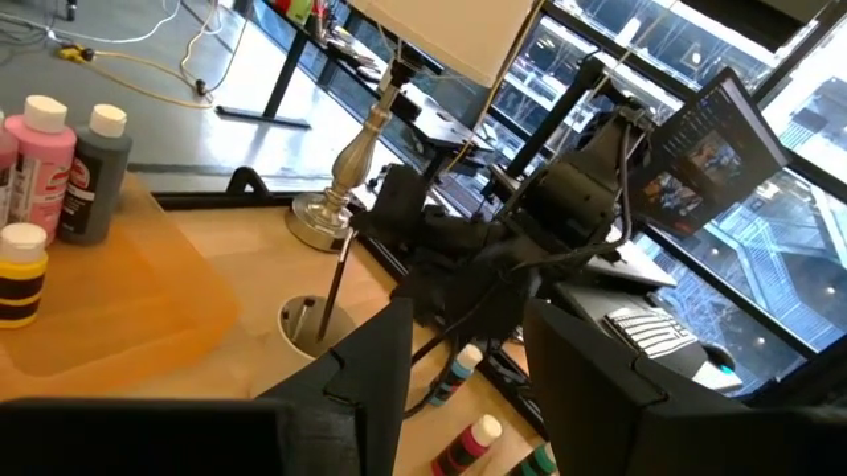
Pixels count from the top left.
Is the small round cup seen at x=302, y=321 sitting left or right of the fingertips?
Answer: left
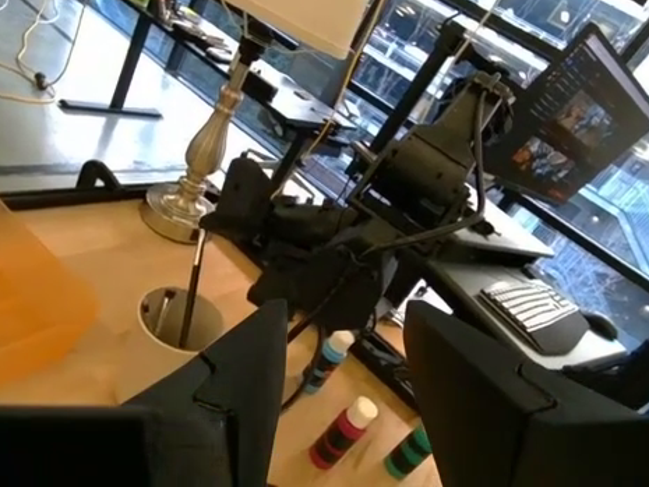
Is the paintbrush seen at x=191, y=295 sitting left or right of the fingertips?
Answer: left
